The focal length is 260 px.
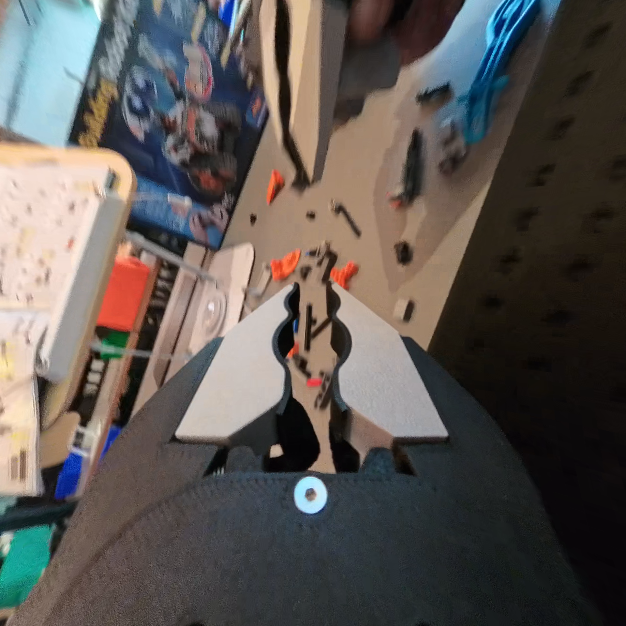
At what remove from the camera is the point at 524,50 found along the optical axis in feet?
0.530

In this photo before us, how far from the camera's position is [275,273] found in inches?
11.76

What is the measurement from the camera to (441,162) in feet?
0.569

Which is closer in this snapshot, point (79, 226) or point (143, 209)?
point (79, 226)

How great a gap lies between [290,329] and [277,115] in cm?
11.5

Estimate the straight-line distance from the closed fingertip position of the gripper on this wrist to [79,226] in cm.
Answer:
30.3

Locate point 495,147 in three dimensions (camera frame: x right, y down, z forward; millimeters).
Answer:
(112, -102, 162)

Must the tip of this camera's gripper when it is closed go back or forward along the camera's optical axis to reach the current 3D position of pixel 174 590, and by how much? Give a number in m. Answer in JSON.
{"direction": "back", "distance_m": 0.113}

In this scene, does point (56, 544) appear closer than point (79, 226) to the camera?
No

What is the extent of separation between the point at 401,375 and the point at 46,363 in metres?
0.329

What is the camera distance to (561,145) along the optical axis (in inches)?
4.70

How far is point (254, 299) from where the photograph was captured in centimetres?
34.5

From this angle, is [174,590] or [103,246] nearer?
[174,590]

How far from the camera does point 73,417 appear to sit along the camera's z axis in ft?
5.592

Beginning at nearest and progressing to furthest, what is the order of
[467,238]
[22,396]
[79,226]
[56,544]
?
[467,238] → [22,396] → [79,226] → [56,544]

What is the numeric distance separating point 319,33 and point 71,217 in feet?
1.094

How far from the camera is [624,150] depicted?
0.341 feet

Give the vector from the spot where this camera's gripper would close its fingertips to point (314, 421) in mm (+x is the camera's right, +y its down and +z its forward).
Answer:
(1, 106, 68)

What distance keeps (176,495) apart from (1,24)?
803.2 cm

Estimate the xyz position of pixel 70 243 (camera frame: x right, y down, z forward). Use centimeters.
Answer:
(-26.2, -7.5, 28.3)

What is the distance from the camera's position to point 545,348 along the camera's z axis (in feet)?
0.355

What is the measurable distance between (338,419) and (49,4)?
8.168 metres

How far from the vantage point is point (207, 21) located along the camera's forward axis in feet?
1.221

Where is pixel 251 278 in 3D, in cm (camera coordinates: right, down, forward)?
(-8.5, -4.8, 36.4)

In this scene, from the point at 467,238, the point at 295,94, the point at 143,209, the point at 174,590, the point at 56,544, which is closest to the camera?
the point at 174,590

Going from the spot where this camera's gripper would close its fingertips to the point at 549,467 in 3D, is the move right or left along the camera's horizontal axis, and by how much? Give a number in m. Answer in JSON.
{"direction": "right", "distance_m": 0.090}
